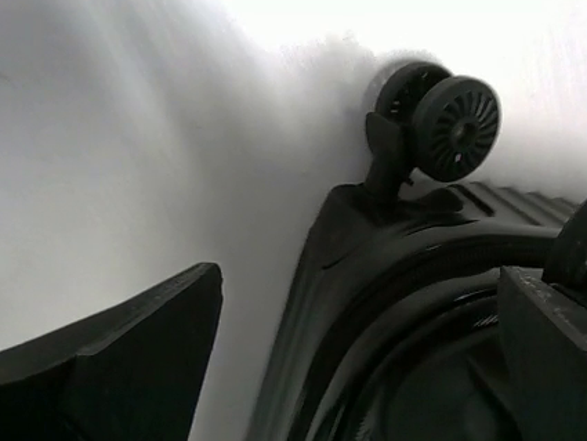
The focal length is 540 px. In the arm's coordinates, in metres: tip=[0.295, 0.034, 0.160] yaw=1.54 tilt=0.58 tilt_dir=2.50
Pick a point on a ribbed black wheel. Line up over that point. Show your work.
Ribbed black wheel: at (456, 122)
Spot straight below the gripper: (267, 139)
Gap right in the picture ~ 0.082 m
Gap up in the picture ~ 0.013 m
Picture right, in the arm's axes = (cos(yaw), sin(yaw)) = (cos(1.54), sin(1.54)) = (0.031, 1.000)
Picture up, in the arm's axes = (-sin(yaw), cos(yaw)) = (-1.000, 0.031)
Move = gap right * picture right + gap up * picture up = 0.082 * (0.031, 1.000) + 0.013 * (-1.000, 0.031) = (-0.010, 0.082) m
New position = tip + move = (0.295, 0.034) + (-0.010, 0.082) = (0.285, 0.116) m
Distance to move = sqrt((-0.010)**2 + 0.082**2) = 0.083 m
Lined up already (within 0.02 m)? 0.083 >= 0.02, so no
